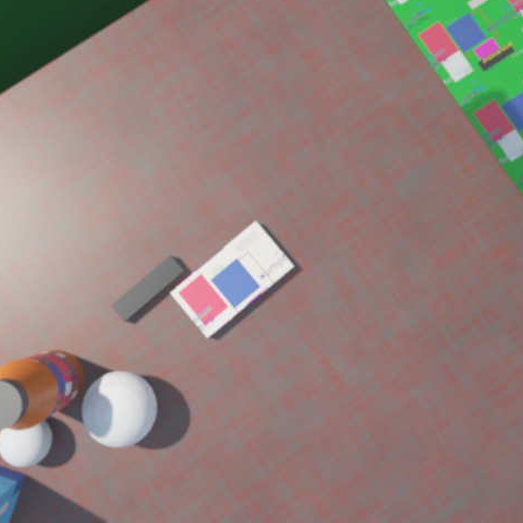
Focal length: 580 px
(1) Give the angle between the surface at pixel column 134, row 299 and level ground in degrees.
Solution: 0
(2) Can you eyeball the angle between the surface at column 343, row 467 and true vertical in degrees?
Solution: 90
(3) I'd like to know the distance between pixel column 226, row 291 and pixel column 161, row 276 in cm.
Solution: 5
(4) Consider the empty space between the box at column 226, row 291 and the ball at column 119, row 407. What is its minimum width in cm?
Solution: 6
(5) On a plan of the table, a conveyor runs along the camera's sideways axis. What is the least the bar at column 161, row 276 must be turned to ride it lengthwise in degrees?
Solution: 41
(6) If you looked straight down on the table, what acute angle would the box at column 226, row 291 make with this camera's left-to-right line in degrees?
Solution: 40
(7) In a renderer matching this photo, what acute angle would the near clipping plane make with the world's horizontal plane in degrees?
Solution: 5
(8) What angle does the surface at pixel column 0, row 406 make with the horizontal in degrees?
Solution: 0
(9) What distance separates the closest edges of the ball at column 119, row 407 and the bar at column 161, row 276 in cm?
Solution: 4
